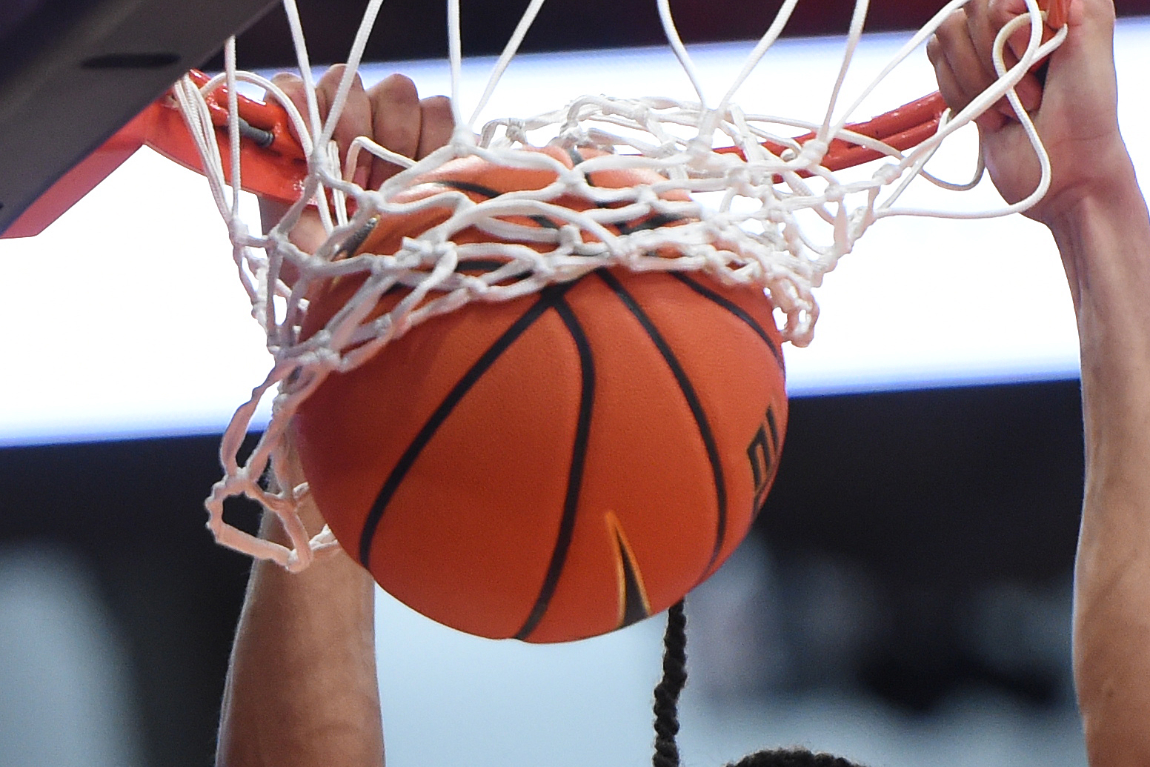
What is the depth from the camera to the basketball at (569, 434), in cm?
436.3
